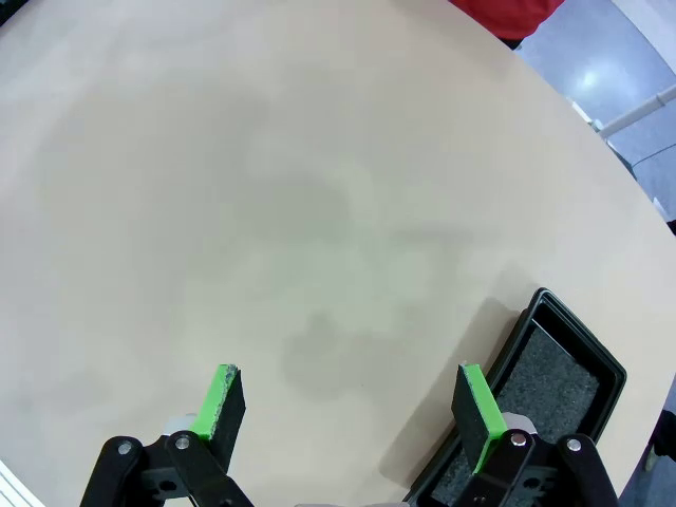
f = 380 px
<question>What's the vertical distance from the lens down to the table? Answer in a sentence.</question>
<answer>The lens's height over the table is 24.9cm.</answer>
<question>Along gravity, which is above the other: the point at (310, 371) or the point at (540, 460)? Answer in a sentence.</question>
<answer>The one that's higher is the point at (540, 460).</answer>
